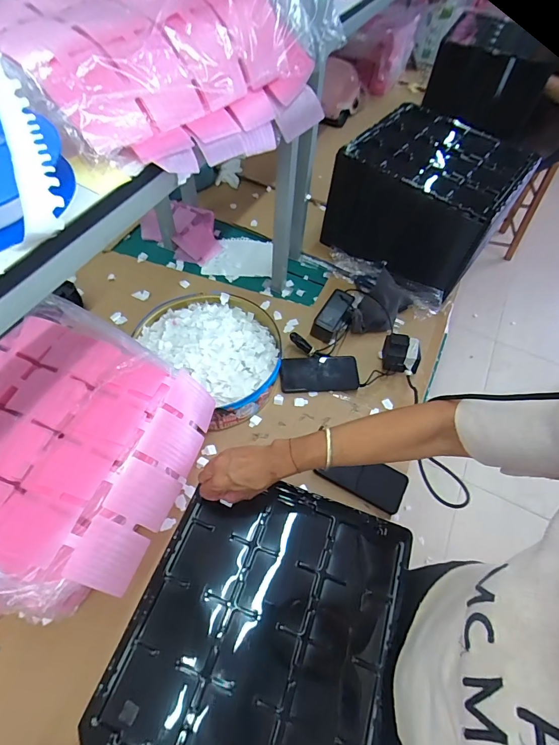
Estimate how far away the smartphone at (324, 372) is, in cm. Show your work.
Edges: (279, 374), (358, 373)
Real size across the view: about 17.0 cm
Size in pixels = sqrt((358 - 279)^2 + (374 - 373)^2) = 79 px
Focal length: about 380 px
Depth = focal length * real size / size in pixels = 380 * 17.0 / 79 = 81.8 cm
